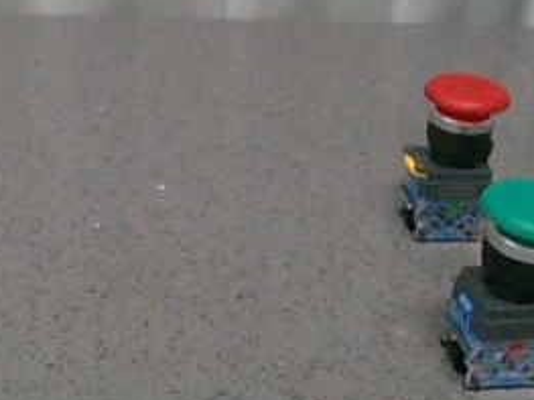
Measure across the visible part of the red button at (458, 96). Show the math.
True span ≈ 3.6 cm
Opposite edges: (427, 96), (508, 96)
Apparent span = 508 - 427 = 81 px
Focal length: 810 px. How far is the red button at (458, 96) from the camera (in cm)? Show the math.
Distance = focal length * true span / apparent span = 810 * 3.6 / 81 = 36.0 cm
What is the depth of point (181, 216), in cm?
41.2
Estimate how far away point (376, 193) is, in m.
0.436
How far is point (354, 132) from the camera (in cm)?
50.3
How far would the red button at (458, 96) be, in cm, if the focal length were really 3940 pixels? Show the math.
Distance = focal length * true span / apparent span = 3940 * 3.6 / 81 = 175.1 cm
